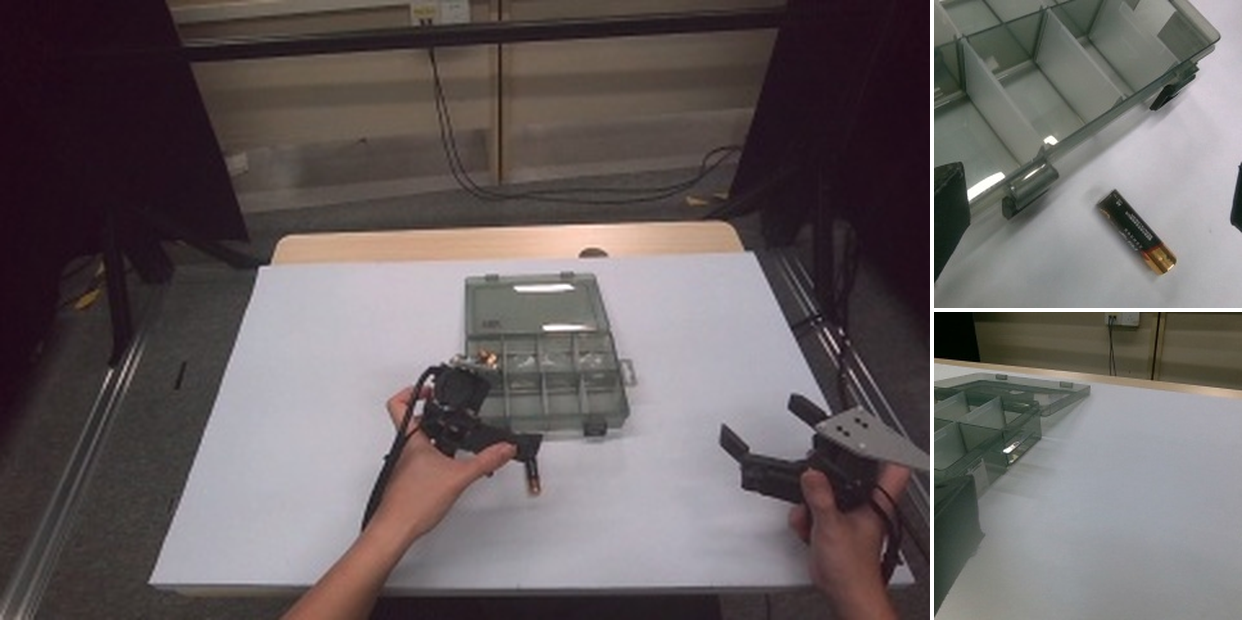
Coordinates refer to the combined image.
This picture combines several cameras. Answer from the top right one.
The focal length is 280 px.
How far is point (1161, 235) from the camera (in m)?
0.164
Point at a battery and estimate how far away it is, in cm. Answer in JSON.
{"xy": [1136, 231], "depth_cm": 14.4}
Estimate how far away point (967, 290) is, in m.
0.124
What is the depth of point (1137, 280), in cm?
15.0
